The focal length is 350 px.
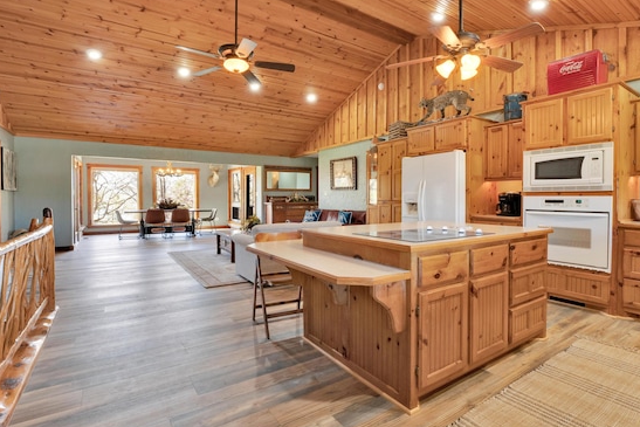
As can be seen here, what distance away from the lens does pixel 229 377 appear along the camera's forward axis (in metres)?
2.32

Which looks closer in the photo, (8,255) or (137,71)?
(8,255)

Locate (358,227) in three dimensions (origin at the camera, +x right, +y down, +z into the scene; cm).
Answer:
(32, 11, 282)

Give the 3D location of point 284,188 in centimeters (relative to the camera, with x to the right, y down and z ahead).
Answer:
(-107, -77, 1075)

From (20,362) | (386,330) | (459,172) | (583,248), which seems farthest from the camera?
(459,172)

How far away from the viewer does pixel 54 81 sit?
609 cm

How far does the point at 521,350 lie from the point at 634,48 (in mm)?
3562

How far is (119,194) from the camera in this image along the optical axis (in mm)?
11736

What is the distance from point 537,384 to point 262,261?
2.94 m

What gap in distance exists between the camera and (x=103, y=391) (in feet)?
7.17

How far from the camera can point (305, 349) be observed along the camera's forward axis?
2720mm

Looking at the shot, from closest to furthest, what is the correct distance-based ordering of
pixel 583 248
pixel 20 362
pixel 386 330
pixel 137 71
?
pixel 386 330, pixel 20 362, pixel 583 248, pixel 137 71

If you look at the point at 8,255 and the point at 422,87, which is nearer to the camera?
the point at 8,255

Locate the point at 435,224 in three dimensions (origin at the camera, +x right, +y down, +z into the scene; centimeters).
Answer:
(104, 9, 309)

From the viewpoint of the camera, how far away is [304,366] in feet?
8.01

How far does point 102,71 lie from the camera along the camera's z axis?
6.00 metres

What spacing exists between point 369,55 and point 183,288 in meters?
5.44

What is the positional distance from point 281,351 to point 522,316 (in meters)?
1.82

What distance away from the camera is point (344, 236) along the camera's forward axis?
7.24 feet

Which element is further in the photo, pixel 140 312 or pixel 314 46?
pixel 314 46

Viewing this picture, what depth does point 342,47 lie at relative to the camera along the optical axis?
642cm

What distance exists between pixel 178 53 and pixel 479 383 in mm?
6209

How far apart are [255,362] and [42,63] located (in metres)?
6.13
